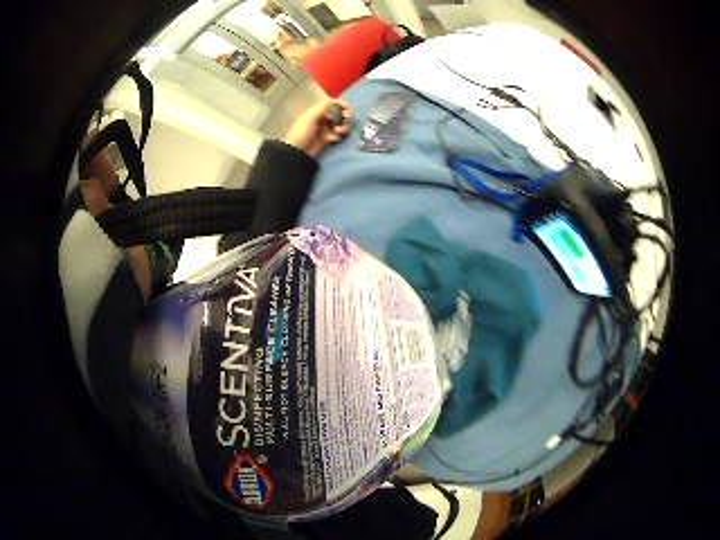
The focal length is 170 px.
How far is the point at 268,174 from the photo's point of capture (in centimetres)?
23.8
